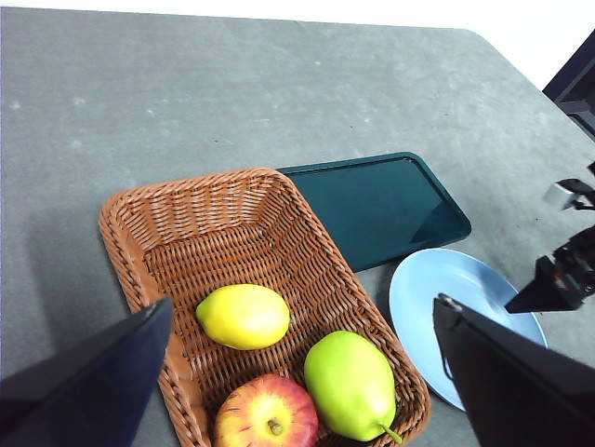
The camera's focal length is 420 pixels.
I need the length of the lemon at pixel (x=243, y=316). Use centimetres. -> 8.0 cm
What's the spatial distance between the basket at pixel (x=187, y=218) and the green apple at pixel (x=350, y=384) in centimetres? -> 22.9 cm
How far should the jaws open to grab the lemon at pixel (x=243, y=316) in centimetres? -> 5.4 cm
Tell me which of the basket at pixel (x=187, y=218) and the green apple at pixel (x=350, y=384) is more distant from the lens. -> the basket
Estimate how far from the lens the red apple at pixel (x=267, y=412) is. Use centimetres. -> 29.6 cm
